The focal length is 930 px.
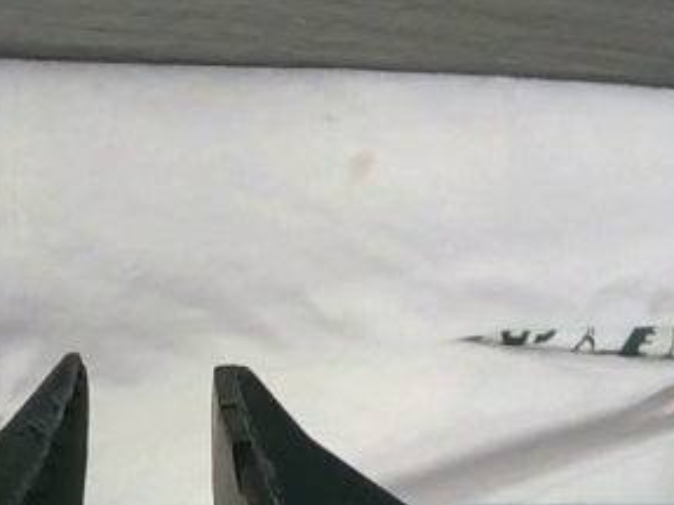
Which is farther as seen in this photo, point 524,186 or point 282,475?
point 524,186

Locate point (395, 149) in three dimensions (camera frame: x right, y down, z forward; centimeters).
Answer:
(1.9, -3.6, 33.1)

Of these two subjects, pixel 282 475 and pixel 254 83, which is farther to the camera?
pixel 254 83

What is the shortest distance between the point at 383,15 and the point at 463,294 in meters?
0.111

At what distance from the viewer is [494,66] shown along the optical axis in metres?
0.362

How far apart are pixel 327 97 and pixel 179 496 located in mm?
145

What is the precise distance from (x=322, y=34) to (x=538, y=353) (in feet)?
0.557

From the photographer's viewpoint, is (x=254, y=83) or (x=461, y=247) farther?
(x=461, y=247)

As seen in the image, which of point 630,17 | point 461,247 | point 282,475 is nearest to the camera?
point 282,475

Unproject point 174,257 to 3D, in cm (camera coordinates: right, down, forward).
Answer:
(-5.2, 0.2, 29.3)

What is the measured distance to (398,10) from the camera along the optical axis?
32.8cm

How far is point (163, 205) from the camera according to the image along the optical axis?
0.933ft

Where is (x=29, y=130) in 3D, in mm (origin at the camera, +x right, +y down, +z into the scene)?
(-86, -34, 249)

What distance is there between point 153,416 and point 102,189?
0.080 meters

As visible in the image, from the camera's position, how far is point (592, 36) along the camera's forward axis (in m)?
0.389

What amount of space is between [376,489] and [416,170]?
25.2cm

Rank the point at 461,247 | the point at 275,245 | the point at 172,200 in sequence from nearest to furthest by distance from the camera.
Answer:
the point at 172,200, the point at 275,245, the point at 461,247

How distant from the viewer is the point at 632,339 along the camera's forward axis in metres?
0.444

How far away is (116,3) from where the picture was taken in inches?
10.43

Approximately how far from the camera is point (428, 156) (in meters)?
0.340

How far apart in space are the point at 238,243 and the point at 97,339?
0.056 meters

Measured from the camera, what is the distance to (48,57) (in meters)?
0.255

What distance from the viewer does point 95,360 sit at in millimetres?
283
